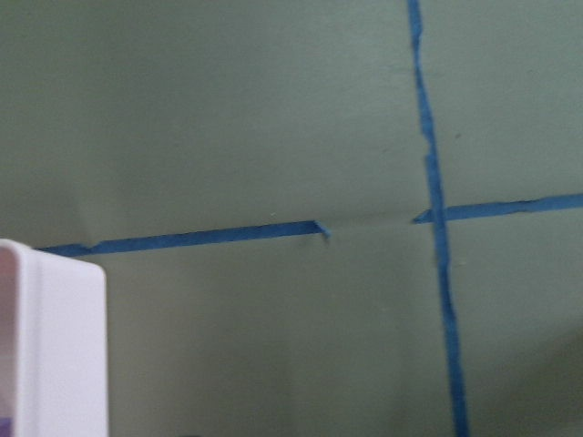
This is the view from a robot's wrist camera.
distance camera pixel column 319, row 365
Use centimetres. Pixel column 319, row 365 sits 30.5 cm from the camera.
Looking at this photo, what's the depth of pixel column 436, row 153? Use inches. From the viewpoint of this photo, pixel column 436, row 153 is 12.6 in away.
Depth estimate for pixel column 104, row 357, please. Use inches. From the lens, pixel column 104, row 357 is about 12.1 in away.
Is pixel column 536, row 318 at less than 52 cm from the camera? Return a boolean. True
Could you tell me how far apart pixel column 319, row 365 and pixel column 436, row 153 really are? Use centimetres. The estimated distance from pixel column 436, row 153 to pixel column 319, row 365 is 18.0 cm.
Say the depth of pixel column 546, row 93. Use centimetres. Measured from the camera, pixel column 546, row 93 is 31.9 cm away.
